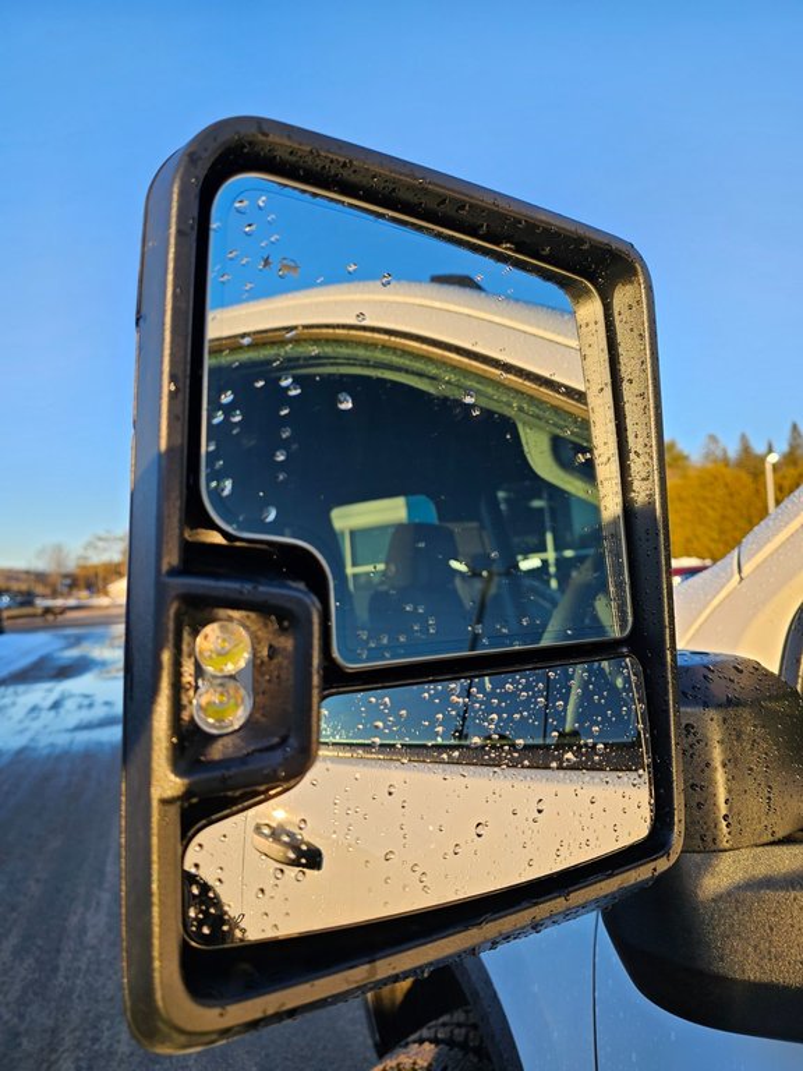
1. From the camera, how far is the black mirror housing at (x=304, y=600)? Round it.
Its depth is about 50 cm.
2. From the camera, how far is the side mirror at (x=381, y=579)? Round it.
Its depth is about 60 cm.
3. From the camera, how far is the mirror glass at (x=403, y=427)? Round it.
Its depth is about 64 cm.
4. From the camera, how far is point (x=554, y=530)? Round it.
Its depth is about 69 cm.
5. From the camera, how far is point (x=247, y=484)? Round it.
Its depth is about 54 cm.
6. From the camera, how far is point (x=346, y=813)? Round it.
Its depth is about 54 cm.
